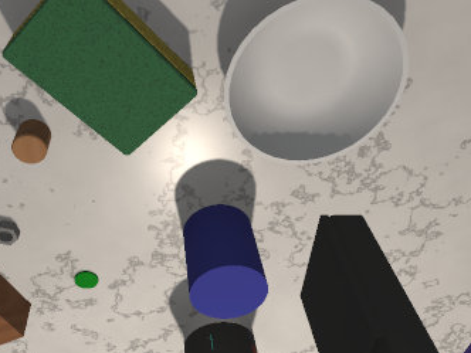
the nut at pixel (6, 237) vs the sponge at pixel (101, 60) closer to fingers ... the sponge
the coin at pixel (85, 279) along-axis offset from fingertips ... 0.21m
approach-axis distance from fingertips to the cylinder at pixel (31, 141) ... 0.19m
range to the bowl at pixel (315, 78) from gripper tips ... 0.24m
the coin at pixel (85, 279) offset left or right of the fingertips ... 0.05m to the left
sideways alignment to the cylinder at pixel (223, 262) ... 0.05m to the right
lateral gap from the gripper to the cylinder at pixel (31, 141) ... 0.06m to the left
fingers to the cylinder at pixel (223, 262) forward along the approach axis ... 0.15m
